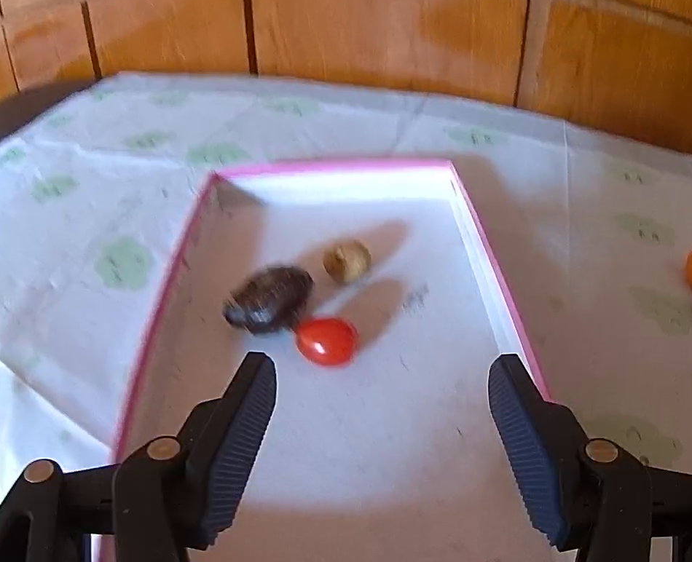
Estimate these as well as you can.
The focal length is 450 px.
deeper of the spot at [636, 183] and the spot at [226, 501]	The spot at [636, 183].
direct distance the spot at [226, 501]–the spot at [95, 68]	0.899 m.
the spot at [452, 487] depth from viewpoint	0.183 m.
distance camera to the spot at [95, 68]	0.702 m.
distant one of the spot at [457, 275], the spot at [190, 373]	The spot at [457, 275].
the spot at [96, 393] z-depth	0.222 m.
